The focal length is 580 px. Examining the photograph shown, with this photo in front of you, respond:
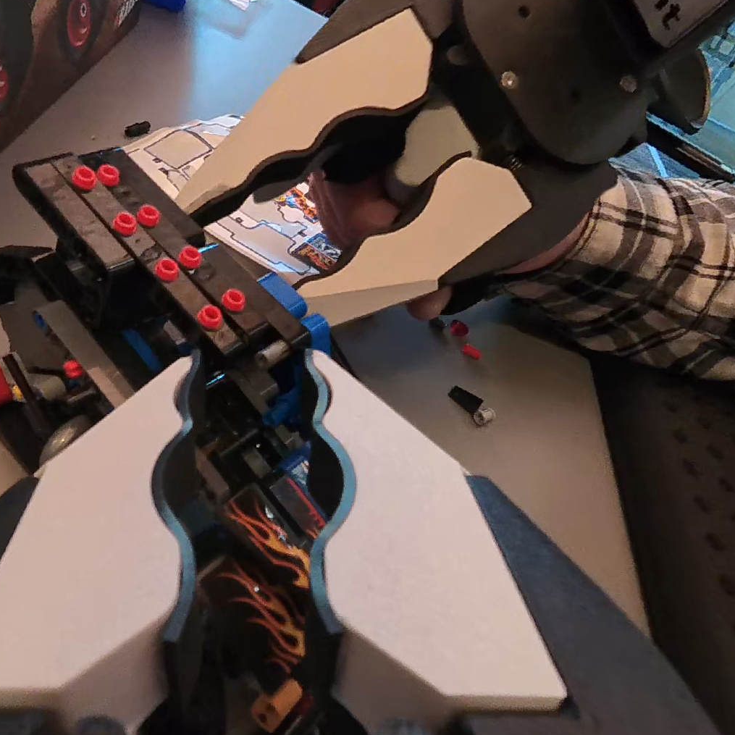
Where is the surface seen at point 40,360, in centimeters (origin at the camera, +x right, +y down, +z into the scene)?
(-9.4, -0.2, 15.2)

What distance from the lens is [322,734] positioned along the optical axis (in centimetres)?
14.1

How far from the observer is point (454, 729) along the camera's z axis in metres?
0.061

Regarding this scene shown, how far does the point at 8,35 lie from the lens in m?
0.229

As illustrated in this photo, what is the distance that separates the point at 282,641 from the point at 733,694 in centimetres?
20.6

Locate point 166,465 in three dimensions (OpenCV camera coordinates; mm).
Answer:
(-34, 16, 92)

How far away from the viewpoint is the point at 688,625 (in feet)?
0.880

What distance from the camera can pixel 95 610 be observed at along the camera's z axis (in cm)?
6.4

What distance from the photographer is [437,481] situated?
0.312ft

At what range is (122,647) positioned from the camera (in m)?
0.060

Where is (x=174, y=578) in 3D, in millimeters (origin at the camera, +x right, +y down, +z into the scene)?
(-25, 27, 70)

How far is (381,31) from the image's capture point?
18.5cm

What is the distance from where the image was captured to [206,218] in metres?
0.167
